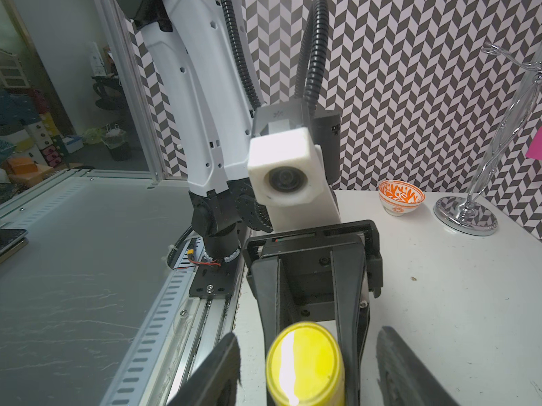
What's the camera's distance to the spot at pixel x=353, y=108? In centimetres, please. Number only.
59.5
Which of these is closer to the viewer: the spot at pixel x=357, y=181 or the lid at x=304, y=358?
lid at x=304, y=358
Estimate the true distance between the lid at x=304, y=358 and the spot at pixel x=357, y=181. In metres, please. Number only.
0.669
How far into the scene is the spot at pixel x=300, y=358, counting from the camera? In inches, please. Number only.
3.5
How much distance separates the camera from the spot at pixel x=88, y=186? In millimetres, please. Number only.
688
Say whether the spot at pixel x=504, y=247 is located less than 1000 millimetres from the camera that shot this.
yes
